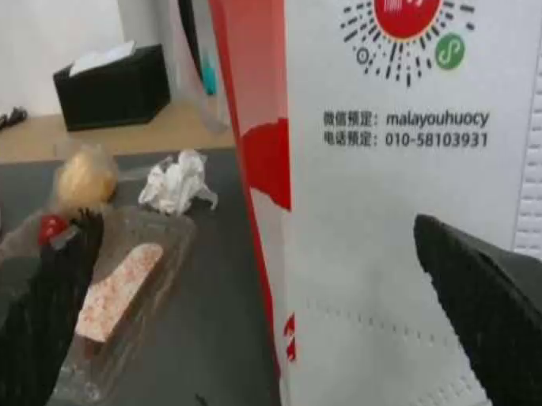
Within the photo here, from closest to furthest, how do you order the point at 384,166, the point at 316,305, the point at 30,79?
the point at 384,166
the point at 316,305
the point at 30,79

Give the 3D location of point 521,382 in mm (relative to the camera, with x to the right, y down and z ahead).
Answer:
(54, 29, 87)

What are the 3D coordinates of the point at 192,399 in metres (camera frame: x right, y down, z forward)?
(-0.058, 0.110, 0.279)

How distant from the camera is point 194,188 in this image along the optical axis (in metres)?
0.472

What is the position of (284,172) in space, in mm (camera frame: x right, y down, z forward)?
(6, -10, 175)

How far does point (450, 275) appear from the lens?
0.113 m

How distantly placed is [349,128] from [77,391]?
270 millimetres

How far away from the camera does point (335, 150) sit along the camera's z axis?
162 millimetres

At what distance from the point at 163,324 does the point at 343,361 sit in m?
0.203

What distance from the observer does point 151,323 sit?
342 millimetres

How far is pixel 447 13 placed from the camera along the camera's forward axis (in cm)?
13.7

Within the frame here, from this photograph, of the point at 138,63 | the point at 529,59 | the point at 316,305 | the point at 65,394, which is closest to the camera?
the point at 529,59

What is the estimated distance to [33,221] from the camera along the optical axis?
44.6 cm

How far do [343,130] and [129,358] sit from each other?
0.812ft

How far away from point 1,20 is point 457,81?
1151 millimetres

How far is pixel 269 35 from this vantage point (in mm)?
165

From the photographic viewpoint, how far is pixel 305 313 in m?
0.188

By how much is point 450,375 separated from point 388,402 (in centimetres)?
3.0

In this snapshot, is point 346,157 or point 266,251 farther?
point 266,251

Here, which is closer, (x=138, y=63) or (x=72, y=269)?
(x=72, y=269)

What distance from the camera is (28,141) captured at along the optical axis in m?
0.800

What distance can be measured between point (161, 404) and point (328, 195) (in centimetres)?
19.3
